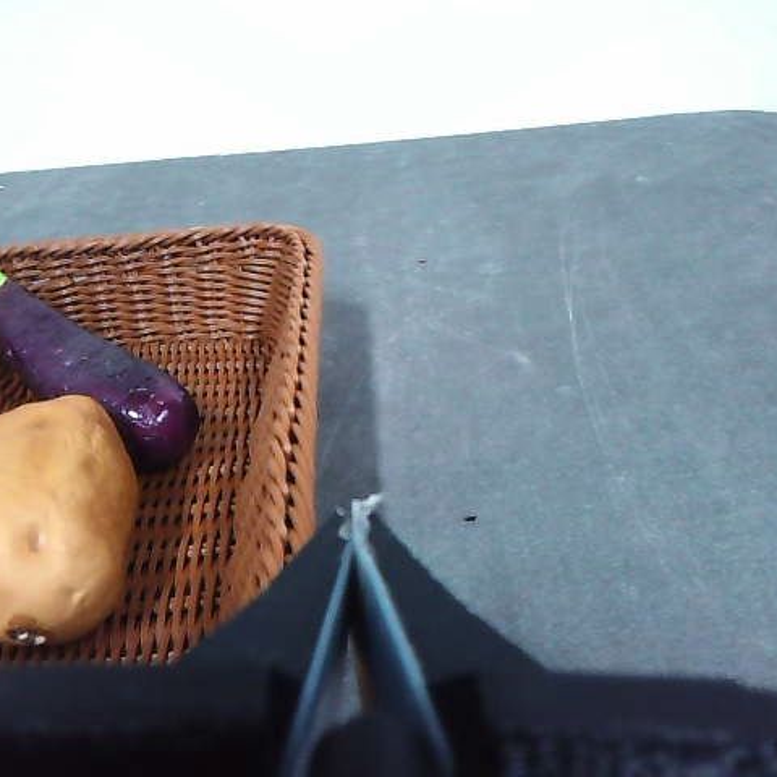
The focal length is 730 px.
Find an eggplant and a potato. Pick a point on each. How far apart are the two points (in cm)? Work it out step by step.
Eggplant: pixel (83, 369), depth: about 30.6 cm
Potato: pixel (38, 520), depth: about 22.0 cm
Offset across the image: about 5.1 cm
Depth offset = 30.6 - 22.0 = 8.6 cm
Total distance = sqrt(offset across the image^2 + depth offset^2) = sqrt(5.1^2 + 8.6^2) = 10.0 cm
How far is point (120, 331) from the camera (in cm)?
40.0
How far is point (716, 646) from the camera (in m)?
0.238
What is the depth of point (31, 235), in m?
0.578
